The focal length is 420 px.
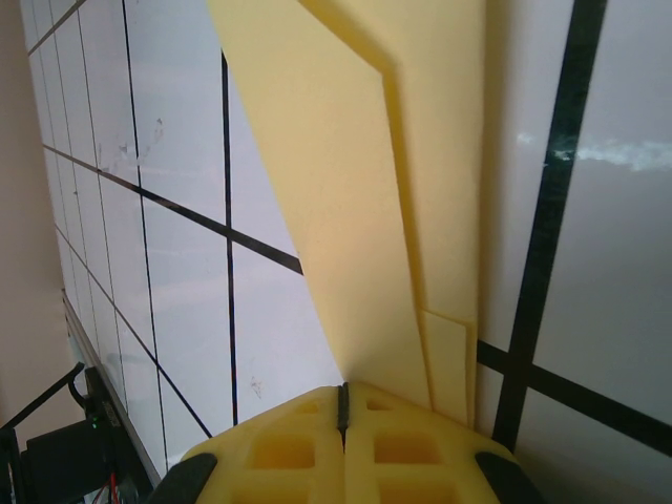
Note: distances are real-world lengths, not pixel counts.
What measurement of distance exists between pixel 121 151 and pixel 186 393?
13.5 centimetres

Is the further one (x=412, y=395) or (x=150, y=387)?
(x=150, y=387)

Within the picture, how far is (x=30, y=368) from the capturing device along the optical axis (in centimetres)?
60.7

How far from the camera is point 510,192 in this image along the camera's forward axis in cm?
6.2

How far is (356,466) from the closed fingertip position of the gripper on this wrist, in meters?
0.03

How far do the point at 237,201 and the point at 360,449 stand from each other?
8.8cm

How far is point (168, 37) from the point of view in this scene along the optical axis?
152mm

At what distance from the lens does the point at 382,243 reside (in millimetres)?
77

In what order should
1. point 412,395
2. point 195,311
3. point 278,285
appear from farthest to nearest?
point 195,311 → point 278,285 → point 412,395

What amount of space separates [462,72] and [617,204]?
28mm

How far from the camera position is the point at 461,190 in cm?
6.5

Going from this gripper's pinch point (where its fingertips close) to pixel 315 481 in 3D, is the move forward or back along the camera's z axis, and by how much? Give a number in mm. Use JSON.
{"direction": "back", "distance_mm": 36}

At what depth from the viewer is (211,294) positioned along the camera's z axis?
158 millimetres

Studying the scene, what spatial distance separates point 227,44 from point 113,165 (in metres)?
0.18

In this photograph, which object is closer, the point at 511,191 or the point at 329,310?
the point at 511,191

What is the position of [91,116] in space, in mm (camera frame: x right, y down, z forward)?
(-161, -93, 272)

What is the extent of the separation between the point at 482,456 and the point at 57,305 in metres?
0.69

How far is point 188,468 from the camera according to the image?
2.38 inches

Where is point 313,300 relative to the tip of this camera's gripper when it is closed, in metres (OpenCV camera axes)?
(-0.007, -0.024, 0.007)

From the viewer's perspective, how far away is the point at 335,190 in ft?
0.28

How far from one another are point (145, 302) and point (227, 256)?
0.404 ft

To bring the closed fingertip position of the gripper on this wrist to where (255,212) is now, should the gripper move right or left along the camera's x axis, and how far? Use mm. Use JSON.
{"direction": "left", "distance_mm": 26}

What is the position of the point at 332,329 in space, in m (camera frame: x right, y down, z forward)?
(-0.001, 0.017, 0.096)

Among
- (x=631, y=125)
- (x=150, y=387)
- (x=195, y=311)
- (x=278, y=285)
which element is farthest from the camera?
(x=150, y=387)

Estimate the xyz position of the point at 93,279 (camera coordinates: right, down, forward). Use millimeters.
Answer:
(-215, 21, 366)

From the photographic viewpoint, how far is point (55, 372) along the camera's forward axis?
0.63 metres

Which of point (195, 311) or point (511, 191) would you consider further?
point (195, 311)
